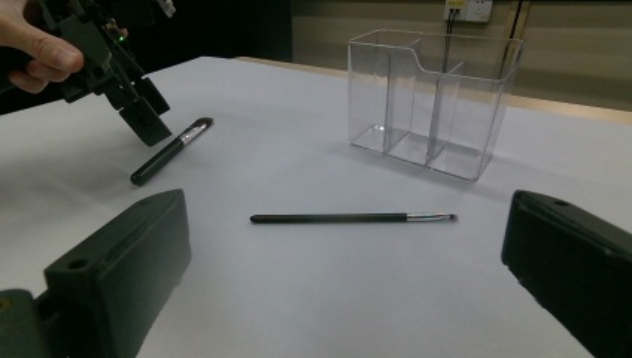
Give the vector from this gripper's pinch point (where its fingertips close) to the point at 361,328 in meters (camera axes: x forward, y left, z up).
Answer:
(0.056, -0.015, -0.070)

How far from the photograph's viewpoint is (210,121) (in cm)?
38.5

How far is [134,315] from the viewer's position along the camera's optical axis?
63 millimetres

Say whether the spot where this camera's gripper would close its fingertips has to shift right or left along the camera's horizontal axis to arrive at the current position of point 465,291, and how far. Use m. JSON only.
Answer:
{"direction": "right", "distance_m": 0.077}

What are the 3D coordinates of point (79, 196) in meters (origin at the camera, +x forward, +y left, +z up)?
(0.282, 0.207, -0.015)

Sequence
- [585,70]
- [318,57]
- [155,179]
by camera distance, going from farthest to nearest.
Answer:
1. [318,57]
2. [585,70]
3. [155,179]

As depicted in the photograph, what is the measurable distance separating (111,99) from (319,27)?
5.207 ft

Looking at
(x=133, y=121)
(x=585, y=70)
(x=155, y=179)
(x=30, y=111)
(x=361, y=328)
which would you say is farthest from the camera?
(x=585, y=70)

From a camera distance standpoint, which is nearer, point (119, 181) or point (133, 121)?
point (133, 121)

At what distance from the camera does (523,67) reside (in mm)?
1277

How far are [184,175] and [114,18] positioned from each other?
0.473ft

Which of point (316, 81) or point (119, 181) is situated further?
point (316, 81)

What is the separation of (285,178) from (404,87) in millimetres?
126

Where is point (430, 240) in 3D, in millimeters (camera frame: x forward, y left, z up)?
(215, -77, -41)

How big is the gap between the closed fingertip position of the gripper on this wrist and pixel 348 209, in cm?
13.7

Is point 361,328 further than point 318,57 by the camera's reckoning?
No

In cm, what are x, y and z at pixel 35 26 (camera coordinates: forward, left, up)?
(24.9, 21.6, 11.8)

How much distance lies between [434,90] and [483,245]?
11.9cm

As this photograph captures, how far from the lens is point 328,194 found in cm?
26.4

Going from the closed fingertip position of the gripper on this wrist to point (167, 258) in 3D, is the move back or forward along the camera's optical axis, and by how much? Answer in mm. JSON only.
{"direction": "back", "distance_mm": 36}

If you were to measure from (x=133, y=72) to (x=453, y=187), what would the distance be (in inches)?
12.46

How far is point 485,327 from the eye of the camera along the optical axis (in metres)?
0.164

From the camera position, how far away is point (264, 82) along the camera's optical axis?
509 mm

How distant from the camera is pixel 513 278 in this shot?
187mm

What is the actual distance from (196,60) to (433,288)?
2.080 ft

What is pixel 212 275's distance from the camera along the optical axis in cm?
20.3

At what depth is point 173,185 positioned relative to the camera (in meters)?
0.289
